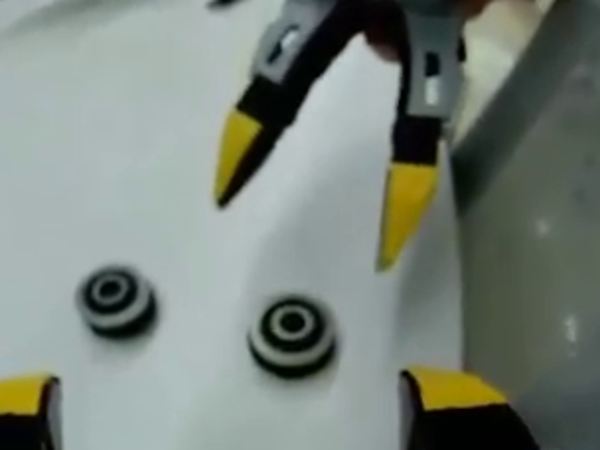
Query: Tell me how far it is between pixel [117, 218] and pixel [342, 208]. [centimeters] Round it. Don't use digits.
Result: Fifteen centimetres
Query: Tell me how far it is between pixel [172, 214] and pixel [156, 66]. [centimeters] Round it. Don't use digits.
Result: Twenty-seven centimetres
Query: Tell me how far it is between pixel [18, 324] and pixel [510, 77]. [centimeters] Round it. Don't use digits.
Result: Thirty-eight centimetres
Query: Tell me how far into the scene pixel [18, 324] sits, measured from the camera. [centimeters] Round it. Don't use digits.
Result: Twenty centimetres
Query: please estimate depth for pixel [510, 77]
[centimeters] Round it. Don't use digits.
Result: Twenty-nine centimetres
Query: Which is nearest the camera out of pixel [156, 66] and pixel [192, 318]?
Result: Pixel [192, 318]
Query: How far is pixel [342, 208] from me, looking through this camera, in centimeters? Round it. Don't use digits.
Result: Twenty-eight centimetres
